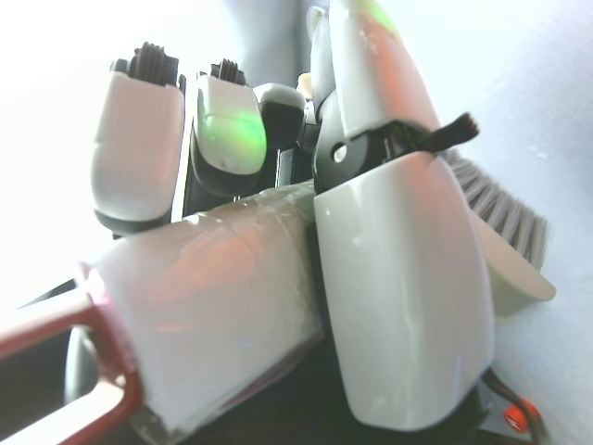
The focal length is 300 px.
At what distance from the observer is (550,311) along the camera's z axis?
25.8 cm

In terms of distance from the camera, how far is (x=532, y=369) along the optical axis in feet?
1.029

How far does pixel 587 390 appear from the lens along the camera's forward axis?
259 millimetres

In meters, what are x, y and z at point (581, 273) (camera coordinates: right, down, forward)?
(0.218, 0.026, 0.215)

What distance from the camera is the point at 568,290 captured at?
0.232 metres

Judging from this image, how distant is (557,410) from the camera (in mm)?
306

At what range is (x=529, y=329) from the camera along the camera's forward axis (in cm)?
29.2

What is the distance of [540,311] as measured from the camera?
0.878 feet

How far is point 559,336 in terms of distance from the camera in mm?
262

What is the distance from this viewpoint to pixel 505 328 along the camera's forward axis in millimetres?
325
